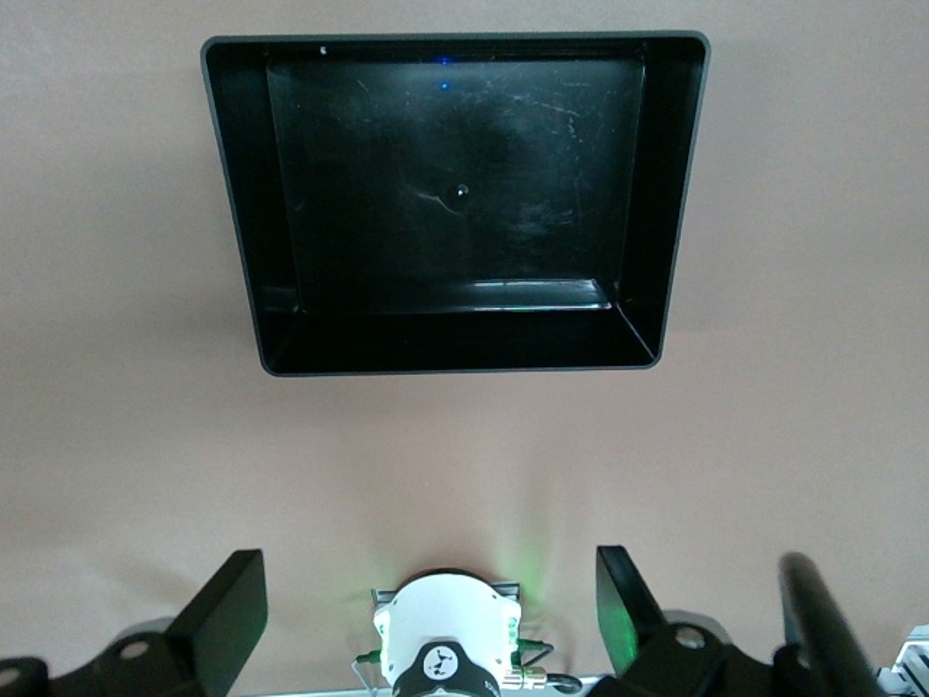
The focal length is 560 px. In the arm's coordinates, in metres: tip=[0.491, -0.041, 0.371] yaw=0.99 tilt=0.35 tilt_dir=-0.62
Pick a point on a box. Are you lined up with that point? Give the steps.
Box: pixel (456, 202)
Spot straight below the gripper: (455, 228)
Error right in the image ≈ 0.002 m
Error up in the image ≈ 0.023 m
Image right, in the arm's axes = (cos(yaw), sin(yaw)) = (cos(0.99), sin(0.99)) = (0.549, 0.836)
Image up, in the arm's axes = (-sin(yaw), cos(yaw)) = (-0.836, 0.549)
Move = error right × image right + error up × image up = 0.002 × (0.549, 0.836) + 0.023 × (-0.836, 0.549) = (-0.018, 0.014) m
Target = tip + move = (0.491, -0.041) + (-0.018, 0.014) = (0.473, -0.027) m
Distance to move = √((-0.018)² + 0.014²) = 0.023 m
Lined up (within 0.02 m)? 0.023 ≥ 0.02, so no
